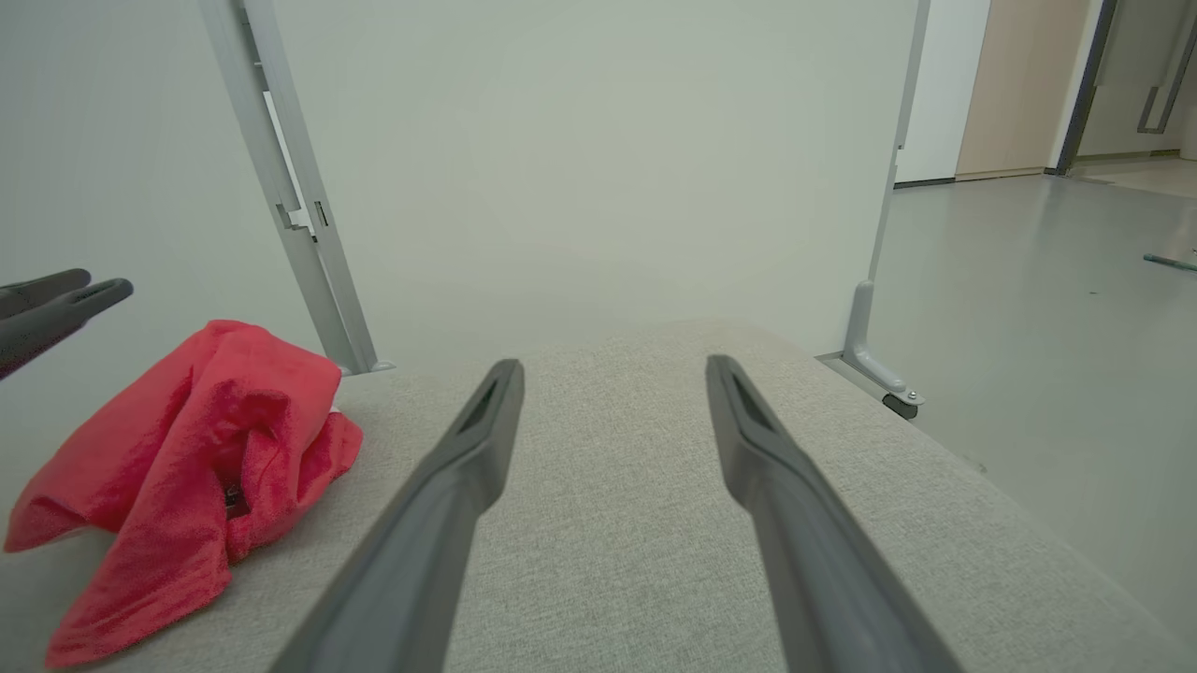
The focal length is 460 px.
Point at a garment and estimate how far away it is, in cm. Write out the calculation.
Pixel: (187, 449)
Opposite edges: (96, 413), (235, 563)
Span in the image = √((235 − 96)² + (563 − 413)²) = 205 px
Real span ≈ 10.9 cm
Depth = focal length × real span / span in the image = 460 × 10.9 / 205 = 24.5 cm
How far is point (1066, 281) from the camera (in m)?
1.498
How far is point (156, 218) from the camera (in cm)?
60.6
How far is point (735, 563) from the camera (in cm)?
25.2
